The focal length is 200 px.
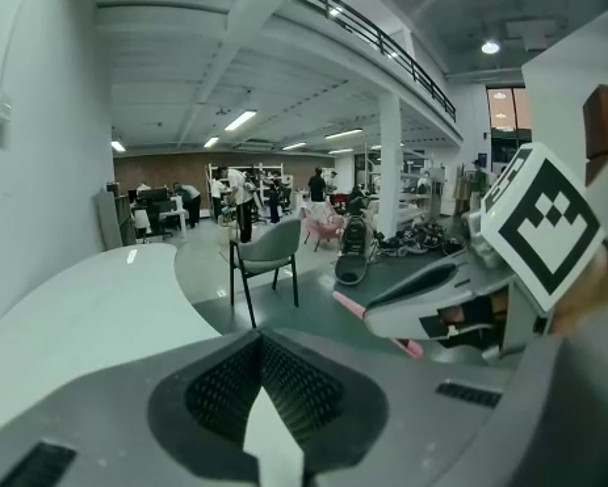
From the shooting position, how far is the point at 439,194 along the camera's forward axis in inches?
211.79

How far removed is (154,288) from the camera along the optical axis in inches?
17.01

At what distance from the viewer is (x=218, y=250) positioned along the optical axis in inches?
133.95

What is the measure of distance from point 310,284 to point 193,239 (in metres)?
3.212

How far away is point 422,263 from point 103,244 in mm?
3505

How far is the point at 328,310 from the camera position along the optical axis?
1.649 meters

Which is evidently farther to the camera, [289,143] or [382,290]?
[289,143]

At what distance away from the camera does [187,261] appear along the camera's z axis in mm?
2801

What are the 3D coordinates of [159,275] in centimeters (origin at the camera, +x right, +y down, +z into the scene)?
(-43.6, 10.4, 50.4)

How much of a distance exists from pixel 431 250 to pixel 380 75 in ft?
8.989

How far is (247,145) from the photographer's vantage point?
15.119 ft

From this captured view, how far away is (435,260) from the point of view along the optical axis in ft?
8.945

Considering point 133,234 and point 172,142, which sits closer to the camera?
point 133,234

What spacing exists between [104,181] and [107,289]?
1.561 m

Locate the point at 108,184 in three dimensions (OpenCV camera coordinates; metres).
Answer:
(-1.610, -0.496, 1.119)

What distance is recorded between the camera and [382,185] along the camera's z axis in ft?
10.313

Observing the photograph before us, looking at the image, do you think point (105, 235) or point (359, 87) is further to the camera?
point (359, 87)
